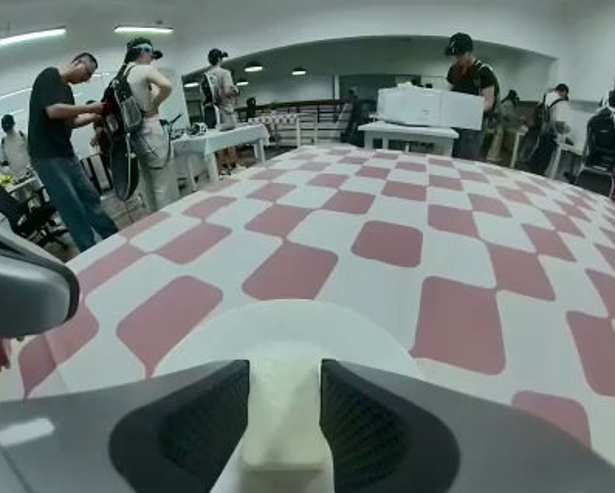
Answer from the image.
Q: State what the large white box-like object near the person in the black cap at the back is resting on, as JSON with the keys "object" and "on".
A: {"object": "large white box-like object", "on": "white table"}
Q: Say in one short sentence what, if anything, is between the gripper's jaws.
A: A pale, cream-coloured block-like object is between the jaws.
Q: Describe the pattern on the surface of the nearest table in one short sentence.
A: It has a wavy checkered pattern in dusty red and white.
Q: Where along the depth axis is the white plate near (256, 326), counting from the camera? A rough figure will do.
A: 6 inches
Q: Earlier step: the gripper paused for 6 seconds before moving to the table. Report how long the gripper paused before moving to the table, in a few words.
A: 6 seconds
